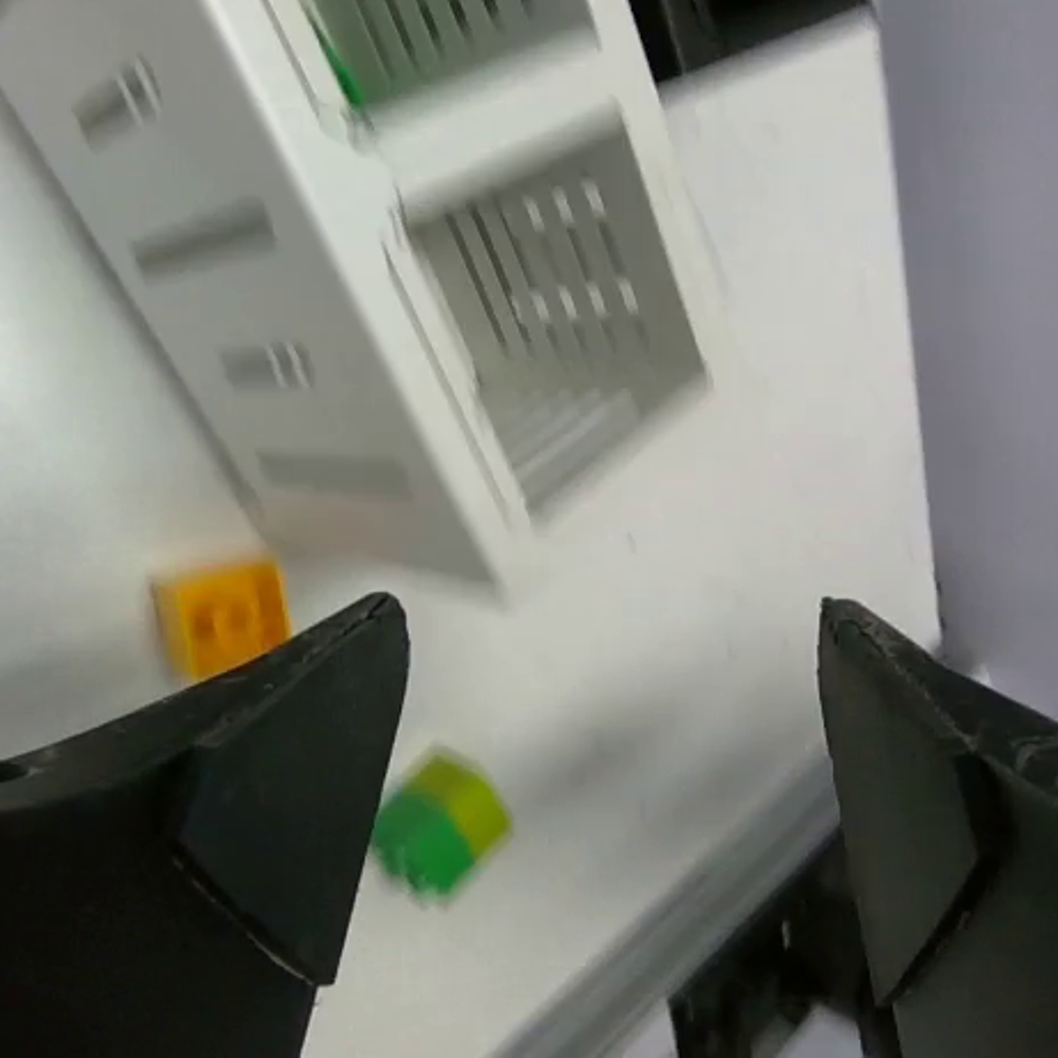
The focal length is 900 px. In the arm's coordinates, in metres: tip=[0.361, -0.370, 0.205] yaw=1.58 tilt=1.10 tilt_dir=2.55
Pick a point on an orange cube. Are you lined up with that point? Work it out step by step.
Orange cube: at (223, 616)
Where the gripper would land if lowered vertically: (173, 544)
Gap right in the picture ≈ 0.007 m
Gap up in the picture ≈ -0.021 m
Picture right, in the arm's axes = (cos(yaw), sin(yaw)) = (cos(1.58), sin(1.58)) = (-0.009, 1.000)
Picture up, in the arm's axes = (-sin(yaw), cos(yaw)) = (-1.000, -0.009)
Move = gap right × picture right + gap up × picture up = 0.007 × (-0.009, 1.000) + (-0.021) × (-1.000, -0.009) = (0.021, 0.007) m
New position = tip + move = (0.361, -0.370) + (0.021, 0.007) = (0.382, -0.363) m
Distance to move = √(0.021² + 0.007²) = 0.022 m
Lined up (within 0.02 m)? 0.022 ≥ 0.02, so no
